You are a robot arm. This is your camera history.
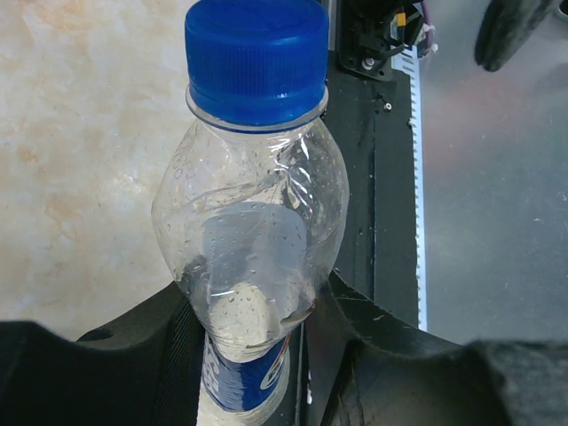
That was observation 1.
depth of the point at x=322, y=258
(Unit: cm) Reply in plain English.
In camera coordinates, the point at x=322, y=258 has a depth of 10.7cm.
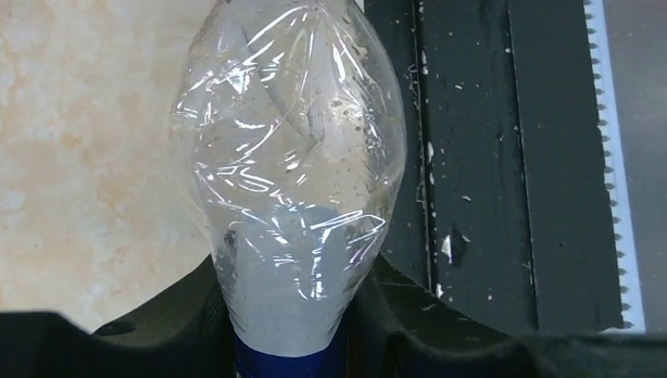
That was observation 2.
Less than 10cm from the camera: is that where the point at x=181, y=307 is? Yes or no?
yes
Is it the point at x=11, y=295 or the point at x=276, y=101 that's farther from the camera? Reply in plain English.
Checking the point at x=11, y=295 against the point at x=276, y=101, the farther from the camera turns out to be the point at x=11, y=295.
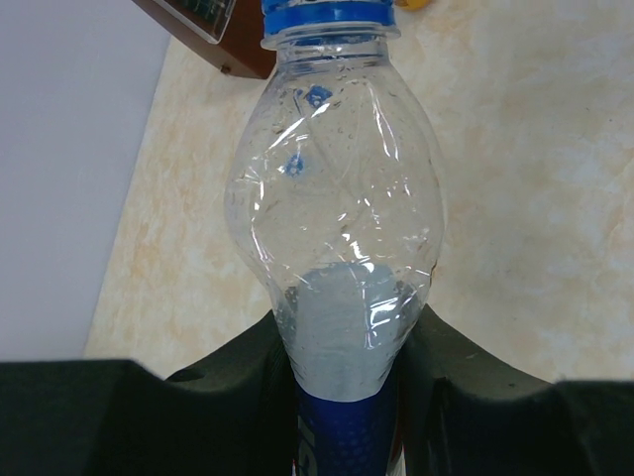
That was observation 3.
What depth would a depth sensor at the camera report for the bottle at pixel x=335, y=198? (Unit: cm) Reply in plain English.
The picture puts the bottle at pixel x=335, y=198 at a depth of 9.0cm.
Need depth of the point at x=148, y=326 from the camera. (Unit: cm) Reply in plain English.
Along the camera's viewing axis, the point at x=148, y=326 is 56.0cm out.
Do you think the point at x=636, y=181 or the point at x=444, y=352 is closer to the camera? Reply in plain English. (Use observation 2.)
Looking at the point at x=636, y=181 and the point at x=444, y=352, what sits nearer the lens is the point at x=444, y=352.
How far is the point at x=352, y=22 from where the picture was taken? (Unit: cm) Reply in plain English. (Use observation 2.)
Measured from the camera, the point at x=352, y=22 is 9.7cm away.
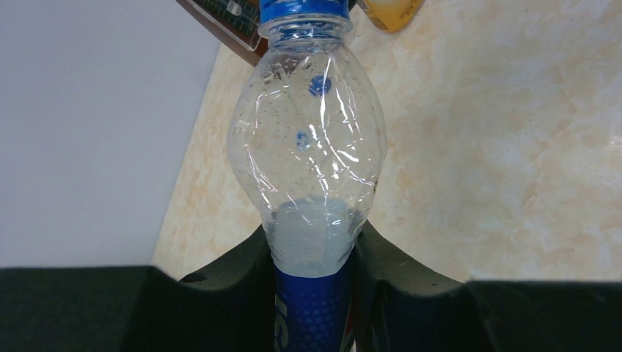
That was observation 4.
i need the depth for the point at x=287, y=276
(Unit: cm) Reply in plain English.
The estimated depth of the point at x=287, y=276 from the camera is 9.7cm.
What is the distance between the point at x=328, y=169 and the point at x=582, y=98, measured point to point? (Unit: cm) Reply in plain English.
The direct distance between the point at x=328, y=169 and the point at x=582, y=98 works out to 26.9cm.
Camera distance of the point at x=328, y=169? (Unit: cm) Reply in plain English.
The camera depth at the point at x=328, y=169 is 9.0cm.
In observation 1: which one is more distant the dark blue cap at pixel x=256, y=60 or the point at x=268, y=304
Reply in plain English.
Of the dark blue cap at pixel x=256, y=60 and the point at x=268, y=304, the one with the larger depth is the point at x=268, y=304.
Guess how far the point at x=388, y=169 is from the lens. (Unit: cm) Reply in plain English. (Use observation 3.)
Relative to the camera, the point at x=388, y=169 sits at a depth of 9.1cm.
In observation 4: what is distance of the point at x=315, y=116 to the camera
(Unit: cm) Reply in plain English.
The range from the camera to the point at x=315, y=116 is 9.1cm.
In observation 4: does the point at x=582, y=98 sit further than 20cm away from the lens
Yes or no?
yes
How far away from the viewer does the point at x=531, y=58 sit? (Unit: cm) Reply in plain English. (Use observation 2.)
Looking through the camera, the point at x=531, y=58 is about 33.3cm away.
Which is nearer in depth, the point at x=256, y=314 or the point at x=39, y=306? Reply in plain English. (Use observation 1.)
Depth-wise, of the point at x=256, y=314 and the point at x=39, y=306, the nearer is the point at x=256, y=314.
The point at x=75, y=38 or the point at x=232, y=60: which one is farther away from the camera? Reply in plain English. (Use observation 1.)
Of the point at x=75, y=38 and the point at x=232, y=60, the one with the larger depth is the point at x=75, y=38.
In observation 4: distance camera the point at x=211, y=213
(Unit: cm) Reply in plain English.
Along the camera's viewing axis, the point at x=211, y=213 is 56.7cm out.
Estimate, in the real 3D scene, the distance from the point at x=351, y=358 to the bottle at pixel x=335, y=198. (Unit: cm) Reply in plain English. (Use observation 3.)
The bottle at pixel x=335, y=198 lies at a distance from the point at x=351, y=358 of about 3.4cm.
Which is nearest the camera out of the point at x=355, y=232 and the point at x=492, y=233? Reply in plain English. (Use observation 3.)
Of the point at x=355, y=232 and the point at x=492, y=233, the one in front from the camera's view is the point at x=355, y=232.
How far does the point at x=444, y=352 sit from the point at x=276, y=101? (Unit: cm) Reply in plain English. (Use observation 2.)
The point at x=276, y=101 and the point at x=444, y=352 are 5.3cm apart.
